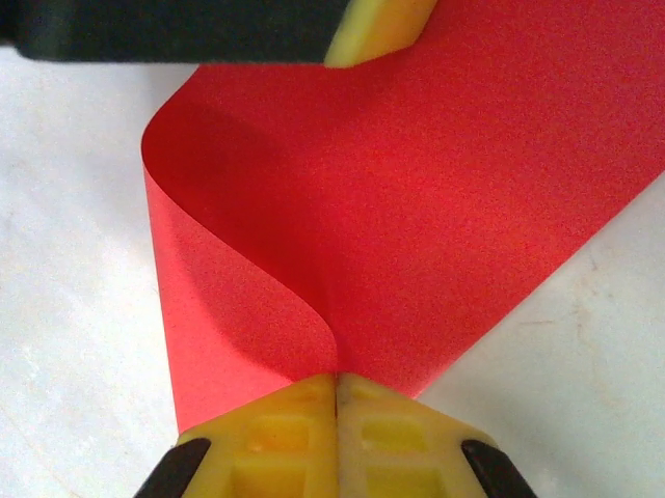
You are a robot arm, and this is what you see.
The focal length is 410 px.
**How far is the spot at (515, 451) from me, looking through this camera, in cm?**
Approximately 9 cm

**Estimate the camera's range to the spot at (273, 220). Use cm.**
Approximately 11 cm

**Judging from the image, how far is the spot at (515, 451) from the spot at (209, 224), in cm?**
Approximately 10 cm

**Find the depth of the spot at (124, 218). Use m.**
Approximately 0.14 m

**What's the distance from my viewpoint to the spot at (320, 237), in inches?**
Approximately 4 in

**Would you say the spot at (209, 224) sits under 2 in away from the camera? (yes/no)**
No

